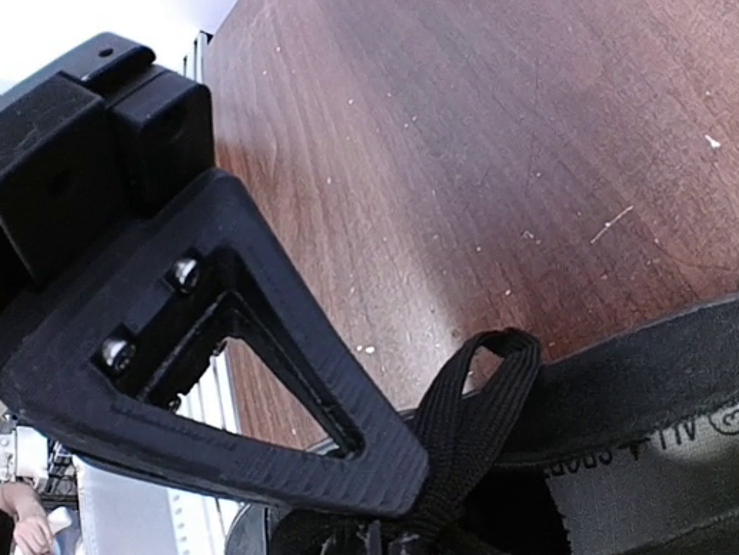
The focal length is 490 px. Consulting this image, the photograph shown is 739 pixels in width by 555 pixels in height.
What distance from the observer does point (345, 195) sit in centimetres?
25.3

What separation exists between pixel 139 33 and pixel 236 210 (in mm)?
615

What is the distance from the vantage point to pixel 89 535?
0.572 meters

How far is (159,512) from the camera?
363mm

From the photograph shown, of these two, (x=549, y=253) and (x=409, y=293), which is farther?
(x=409, y=293)

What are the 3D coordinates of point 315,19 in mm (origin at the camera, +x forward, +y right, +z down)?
(327, -41, -193)

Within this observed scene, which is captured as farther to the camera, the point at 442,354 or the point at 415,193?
the point at 415,193

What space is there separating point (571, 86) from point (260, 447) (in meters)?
0.162

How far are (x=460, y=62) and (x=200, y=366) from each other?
0.579ft

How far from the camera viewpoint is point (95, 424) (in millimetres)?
70

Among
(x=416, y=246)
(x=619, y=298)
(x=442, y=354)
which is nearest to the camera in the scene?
(x=619, y=298)

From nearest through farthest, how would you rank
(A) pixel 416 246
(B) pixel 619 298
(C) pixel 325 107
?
(B) pixel 619 298, (A) pixel 416 246, (C) pixel 325 107

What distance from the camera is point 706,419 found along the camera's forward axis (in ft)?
0.316

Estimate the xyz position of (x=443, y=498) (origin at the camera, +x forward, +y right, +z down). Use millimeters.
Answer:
(95, 16, 47)

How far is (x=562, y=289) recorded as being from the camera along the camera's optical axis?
154 mm

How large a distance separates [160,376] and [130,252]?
0.027 m

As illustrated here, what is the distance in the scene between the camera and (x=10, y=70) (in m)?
0.528

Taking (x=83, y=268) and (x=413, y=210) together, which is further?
(x=413, y=210)

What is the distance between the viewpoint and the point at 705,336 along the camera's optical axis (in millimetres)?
81

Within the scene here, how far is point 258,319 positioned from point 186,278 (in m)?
0.020

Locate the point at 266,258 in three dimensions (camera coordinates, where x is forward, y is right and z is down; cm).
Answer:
(9.8, -2.1, -0.4)

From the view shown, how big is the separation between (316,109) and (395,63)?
6.8 cm

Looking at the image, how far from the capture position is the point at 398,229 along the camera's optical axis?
0.715 feet
